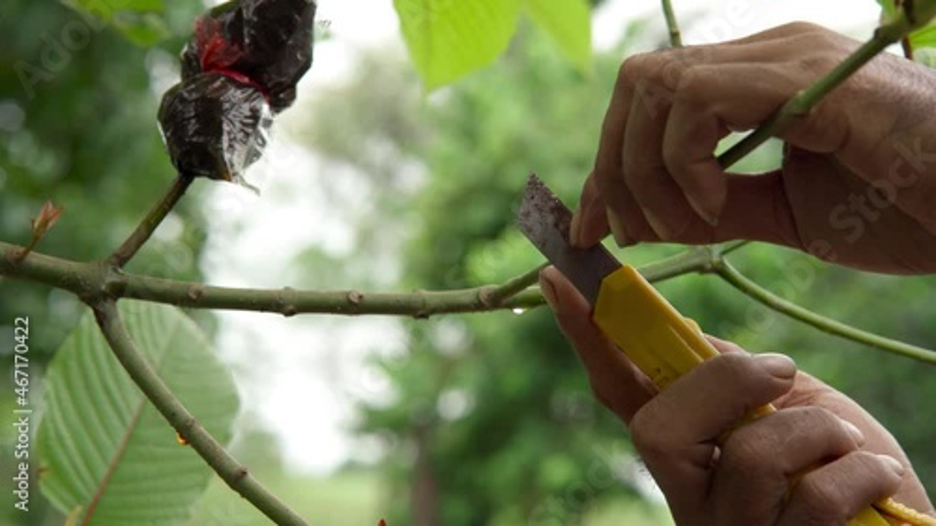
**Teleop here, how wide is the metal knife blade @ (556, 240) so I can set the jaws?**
1.8 cm

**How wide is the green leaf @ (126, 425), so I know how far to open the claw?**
9.5 cm

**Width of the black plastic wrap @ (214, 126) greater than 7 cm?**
No

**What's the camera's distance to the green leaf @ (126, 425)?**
95.1 cm

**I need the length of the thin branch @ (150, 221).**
4.9 cm

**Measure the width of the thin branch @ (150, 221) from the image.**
0.7 cm

